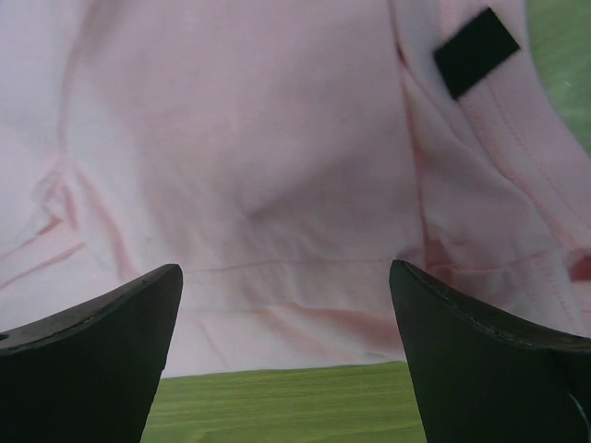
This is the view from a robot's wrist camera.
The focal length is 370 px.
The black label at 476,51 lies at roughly 12 centimeters from the camera.
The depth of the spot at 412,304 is 12 centimeters.
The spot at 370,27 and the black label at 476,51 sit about 4 centimeters from each other.
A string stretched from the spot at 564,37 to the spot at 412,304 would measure 9 centimeters.
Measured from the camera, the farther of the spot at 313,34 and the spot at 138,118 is the spot at 138,118.
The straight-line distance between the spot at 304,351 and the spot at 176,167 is 12 centimeters.
